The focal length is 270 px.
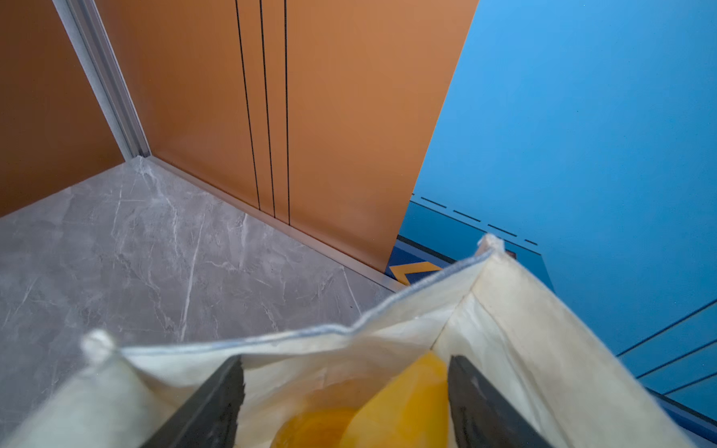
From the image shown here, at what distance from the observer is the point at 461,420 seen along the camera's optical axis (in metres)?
0.088

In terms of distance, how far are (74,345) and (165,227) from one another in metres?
0.195

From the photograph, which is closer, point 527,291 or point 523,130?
point 527,291

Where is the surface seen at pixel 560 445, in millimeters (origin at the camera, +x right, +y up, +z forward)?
(72, -74, 103)

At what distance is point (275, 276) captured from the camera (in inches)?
16.88

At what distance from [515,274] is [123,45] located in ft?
2.210

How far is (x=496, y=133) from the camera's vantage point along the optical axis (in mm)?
296

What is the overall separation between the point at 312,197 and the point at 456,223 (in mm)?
237

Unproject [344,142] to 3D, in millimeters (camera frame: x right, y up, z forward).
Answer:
(-21, 108, 381)

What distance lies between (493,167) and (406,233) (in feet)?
0.506

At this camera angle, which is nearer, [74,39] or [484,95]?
[484,95]

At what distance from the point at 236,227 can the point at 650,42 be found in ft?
1.781

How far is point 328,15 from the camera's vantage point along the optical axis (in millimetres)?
295

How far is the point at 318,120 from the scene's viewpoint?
1.237 ft

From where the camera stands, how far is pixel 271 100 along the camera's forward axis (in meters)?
0.391

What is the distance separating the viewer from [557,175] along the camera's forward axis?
0.970 ft

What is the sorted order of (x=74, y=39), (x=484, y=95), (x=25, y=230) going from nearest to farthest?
(x=484, y=95) < (x=25, y=230) < (x=74, y=39)

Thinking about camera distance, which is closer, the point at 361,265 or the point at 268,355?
the point at 268,355

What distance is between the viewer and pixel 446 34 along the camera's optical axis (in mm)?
263

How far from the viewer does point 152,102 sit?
20.10 inches

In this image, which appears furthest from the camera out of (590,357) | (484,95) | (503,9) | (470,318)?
(484,95)

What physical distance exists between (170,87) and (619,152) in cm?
63.9

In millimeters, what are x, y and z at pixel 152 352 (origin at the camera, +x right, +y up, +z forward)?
(-72, -42, 92)
